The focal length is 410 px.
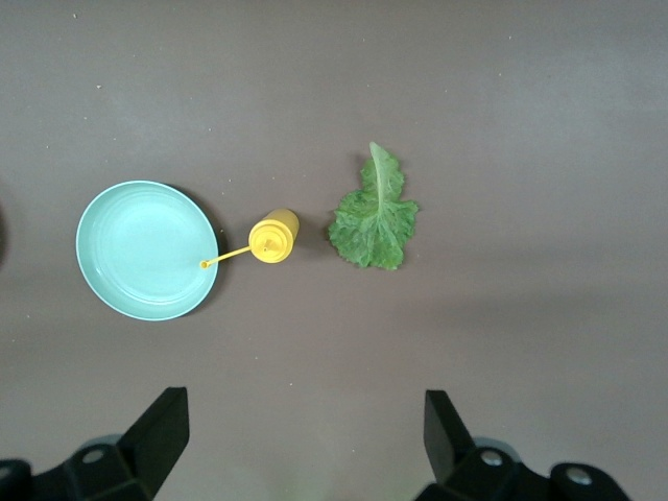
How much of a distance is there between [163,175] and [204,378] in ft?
1.02

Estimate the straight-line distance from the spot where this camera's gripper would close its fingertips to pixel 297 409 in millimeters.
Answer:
505

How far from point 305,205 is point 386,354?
25.4 cm

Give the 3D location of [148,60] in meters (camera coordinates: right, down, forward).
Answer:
(-0.248, -0.254, 0.528)

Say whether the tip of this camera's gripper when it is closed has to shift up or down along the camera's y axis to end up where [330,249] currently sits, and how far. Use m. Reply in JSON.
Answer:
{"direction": "up", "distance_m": 0.063}

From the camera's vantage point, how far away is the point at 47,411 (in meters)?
0.64

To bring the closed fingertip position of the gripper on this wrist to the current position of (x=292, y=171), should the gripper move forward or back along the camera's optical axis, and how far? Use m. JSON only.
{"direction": "forward", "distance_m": 0.391}

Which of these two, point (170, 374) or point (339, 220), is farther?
point (170, 374)

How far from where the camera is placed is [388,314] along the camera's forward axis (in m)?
0.59

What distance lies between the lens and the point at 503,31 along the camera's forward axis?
0.51 metres

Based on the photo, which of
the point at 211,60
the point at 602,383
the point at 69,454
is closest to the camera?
the point at 211,60

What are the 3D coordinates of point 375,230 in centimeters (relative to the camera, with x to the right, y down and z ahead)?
(5.2, -3.0, 55.2)

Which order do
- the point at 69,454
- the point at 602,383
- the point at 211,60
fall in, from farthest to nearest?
the point at 69,454 > the point at 602,383 > the point at 211,60

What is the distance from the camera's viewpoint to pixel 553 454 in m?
0.64

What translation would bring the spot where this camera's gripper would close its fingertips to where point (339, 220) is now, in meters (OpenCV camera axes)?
(0.015, -0.103, 0.388)

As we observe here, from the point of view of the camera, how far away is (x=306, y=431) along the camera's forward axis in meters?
0.64

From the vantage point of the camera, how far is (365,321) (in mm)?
598

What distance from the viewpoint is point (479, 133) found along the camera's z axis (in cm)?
54.1

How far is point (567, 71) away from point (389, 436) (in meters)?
0.58

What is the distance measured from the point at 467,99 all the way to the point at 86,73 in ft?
1.66

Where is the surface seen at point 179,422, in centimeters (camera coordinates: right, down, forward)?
(-5.6, 6.0, 14.2)

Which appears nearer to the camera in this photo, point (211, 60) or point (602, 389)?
point (211, 60)

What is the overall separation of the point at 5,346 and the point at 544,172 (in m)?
0.83

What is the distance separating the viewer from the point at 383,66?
0.53 meters

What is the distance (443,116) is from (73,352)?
646mm

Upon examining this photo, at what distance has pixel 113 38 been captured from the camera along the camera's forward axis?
523 mm
